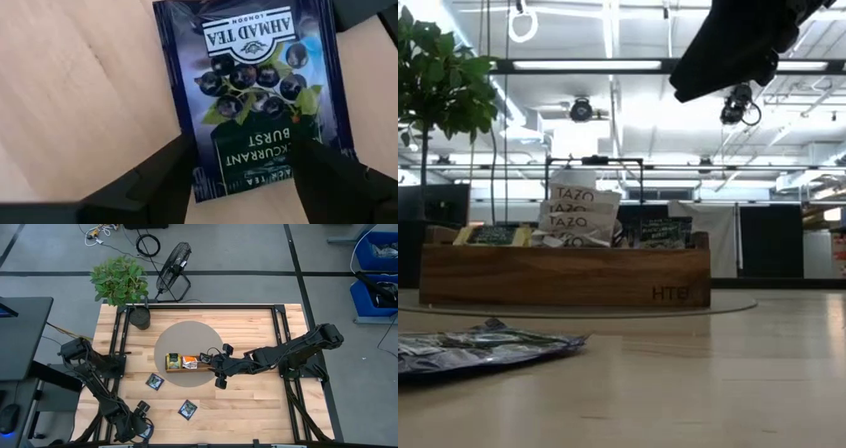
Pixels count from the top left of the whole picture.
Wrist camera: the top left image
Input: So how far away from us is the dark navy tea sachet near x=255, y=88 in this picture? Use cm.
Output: 10.3
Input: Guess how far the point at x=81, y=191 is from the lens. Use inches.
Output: 4.4
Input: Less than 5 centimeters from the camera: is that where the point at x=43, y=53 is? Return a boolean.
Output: False
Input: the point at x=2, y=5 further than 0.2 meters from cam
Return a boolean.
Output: False
